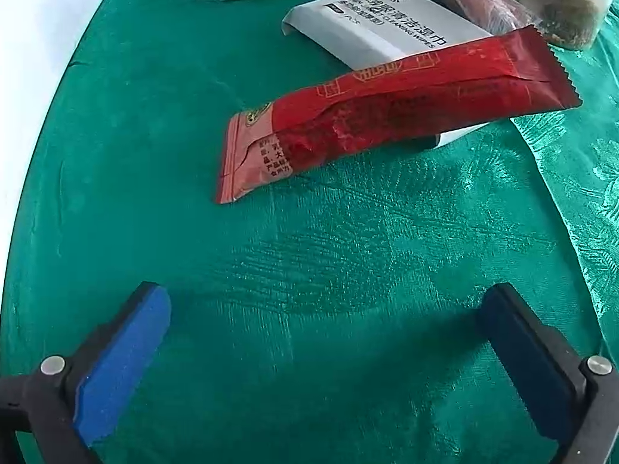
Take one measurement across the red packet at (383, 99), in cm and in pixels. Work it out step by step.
True span ≈ 2.6 cm
Opposite edges: (375, 67), (395, 141)
Apparent span = √((395 − 375)² + (141 − 67)²) = 77 px
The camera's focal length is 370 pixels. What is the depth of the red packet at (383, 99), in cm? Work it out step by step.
Depth = focal length × true span ÷ apparent span = 370 × 2.6 ÷ 77 = 12.5 cm
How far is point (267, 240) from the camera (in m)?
0.124
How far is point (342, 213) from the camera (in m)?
0.130
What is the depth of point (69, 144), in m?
0.150
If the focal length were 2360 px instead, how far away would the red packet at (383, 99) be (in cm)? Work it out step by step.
Depth = focal length × true span ÷ apparent span = 2360 × 2.6 ÷ 77 = 79.7 cm
